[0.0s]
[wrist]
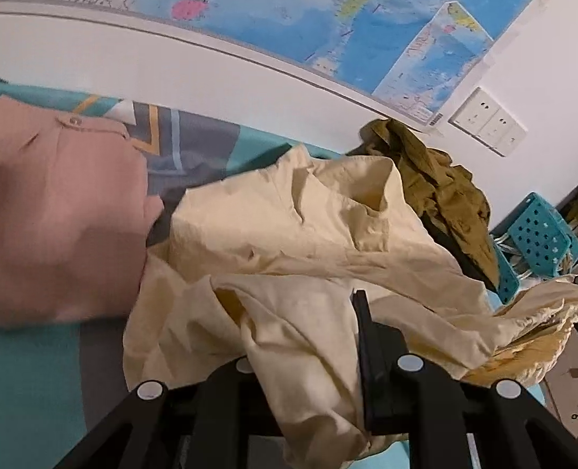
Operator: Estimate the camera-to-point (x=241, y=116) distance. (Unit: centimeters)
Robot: Point (x=241, y=116) sits about 41.3 cm away.
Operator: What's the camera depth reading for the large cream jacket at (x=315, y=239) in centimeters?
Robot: Its depth is about 38.8 cm.
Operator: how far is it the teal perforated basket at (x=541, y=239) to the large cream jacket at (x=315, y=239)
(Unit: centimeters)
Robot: 83.0 cm
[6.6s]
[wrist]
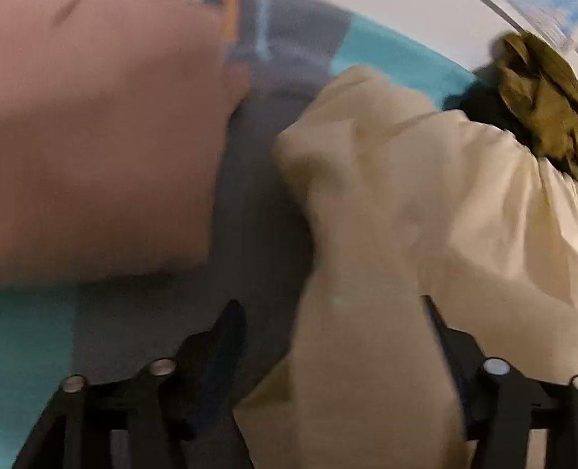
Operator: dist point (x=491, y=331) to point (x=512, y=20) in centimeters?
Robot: Somewhere around 36.8 cm.
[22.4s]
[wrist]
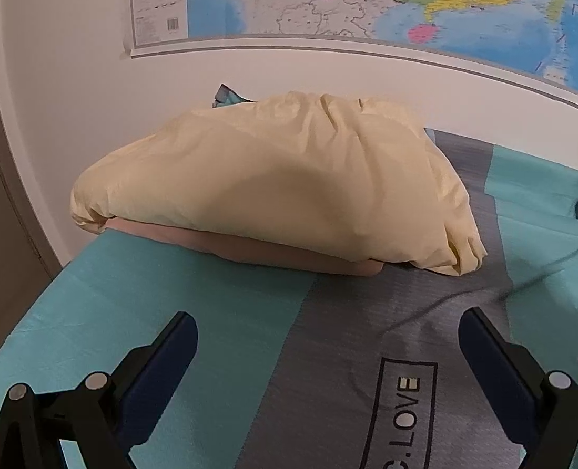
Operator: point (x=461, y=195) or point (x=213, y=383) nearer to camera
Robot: point (x=213, y=383)
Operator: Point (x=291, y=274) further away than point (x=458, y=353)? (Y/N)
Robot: Y
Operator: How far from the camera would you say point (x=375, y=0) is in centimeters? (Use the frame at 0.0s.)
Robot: The depth is 30.4 cm.
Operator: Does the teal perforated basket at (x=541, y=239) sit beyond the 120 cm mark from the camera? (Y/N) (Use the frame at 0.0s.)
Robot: N
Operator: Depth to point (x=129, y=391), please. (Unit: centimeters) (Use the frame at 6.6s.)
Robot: 6.8 cm from the camera.
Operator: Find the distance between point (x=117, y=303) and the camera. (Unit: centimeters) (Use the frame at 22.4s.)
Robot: Around 24.4 cm.
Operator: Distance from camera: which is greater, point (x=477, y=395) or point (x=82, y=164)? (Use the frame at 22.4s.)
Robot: The farther one is point (x=82, y=164).
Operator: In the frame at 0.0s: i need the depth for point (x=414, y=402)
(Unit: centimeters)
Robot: It's roughly 6.6 cm from the lens.
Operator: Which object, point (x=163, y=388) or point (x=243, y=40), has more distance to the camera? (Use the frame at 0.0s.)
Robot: Point (x=243, y=40) lies farther out.
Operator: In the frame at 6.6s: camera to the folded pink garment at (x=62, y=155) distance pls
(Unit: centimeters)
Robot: Roughly 8.9 cm.
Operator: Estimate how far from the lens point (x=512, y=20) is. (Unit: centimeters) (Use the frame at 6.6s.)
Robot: Maybe 25.0 cm.
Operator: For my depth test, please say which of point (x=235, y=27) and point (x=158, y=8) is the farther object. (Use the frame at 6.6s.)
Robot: point (x=235, y=27)
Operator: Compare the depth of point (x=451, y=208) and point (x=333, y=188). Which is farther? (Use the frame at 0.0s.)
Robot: It's point (x=451, y=208).
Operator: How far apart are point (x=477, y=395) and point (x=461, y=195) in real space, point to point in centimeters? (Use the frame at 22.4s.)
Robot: My estimate is 17.9 cm.
